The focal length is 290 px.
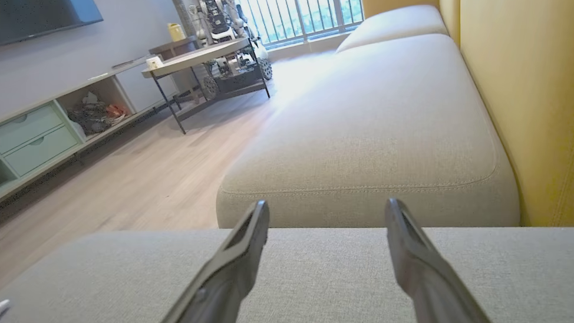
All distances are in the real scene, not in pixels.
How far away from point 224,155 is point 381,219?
1.311 metres

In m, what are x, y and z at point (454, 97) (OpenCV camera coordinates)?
(0.369, -0.143, 0.616)

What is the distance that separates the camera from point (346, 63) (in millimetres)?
1155

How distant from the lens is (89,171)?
2133mm

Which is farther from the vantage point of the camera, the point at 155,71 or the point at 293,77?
the point at 293,77

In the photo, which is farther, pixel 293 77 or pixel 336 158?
pixel 293 77

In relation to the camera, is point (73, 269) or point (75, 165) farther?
point (75, 165)

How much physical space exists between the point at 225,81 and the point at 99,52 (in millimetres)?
1033

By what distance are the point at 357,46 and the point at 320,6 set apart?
8.066 ft

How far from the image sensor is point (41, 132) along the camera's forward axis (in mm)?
1942

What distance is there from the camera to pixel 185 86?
3230 millimetres

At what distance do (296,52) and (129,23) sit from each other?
1.834 metres

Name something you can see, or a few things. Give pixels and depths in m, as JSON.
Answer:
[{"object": "low table", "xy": [197, 57], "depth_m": 2.023}]

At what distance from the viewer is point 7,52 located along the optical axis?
6.965ft

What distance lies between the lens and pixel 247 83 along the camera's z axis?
2957mm

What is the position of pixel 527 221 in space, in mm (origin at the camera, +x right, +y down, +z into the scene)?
(357, 88, 384)

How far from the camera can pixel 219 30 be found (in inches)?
109.69

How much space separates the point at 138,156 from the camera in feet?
6.954
